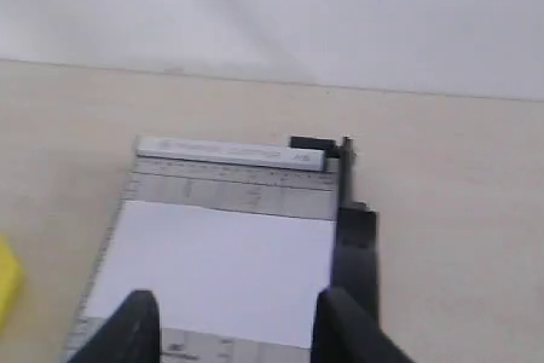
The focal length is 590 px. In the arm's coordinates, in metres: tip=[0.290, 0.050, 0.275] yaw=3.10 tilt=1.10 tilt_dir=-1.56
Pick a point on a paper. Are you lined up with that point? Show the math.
Paper: at (213, 270)
Going straight down, the gripper lands: below the picture
Error right in the picture ≈ -0.040 m
Error up in the picture ≈ 0.186 m
Picture right, in the arm's axes = (cos(yaw), sin(yaw)) = (cos(3.10), sin(3.10)) = (-0.999, 0.042)
Picture up, in the arm's axes = (-sin(yaw), cos(yaw)) = (-0.042, -0.999)
Move = error right · picture right + error up · picture up = -0.040 · (-0.999, 0.042) + 0.186 · (-0.042, -0.999) = (0.032, -0.187) m
New position = tip + move = (0.290, 0.050) + (0.032, -0.187) = (0.322, -0.137) m
Distance to move = √(0.032² + (-0.187)²) = 0.190 m
Lined up (within 0.02 m)? 0.190 ≥ 0.02, so no
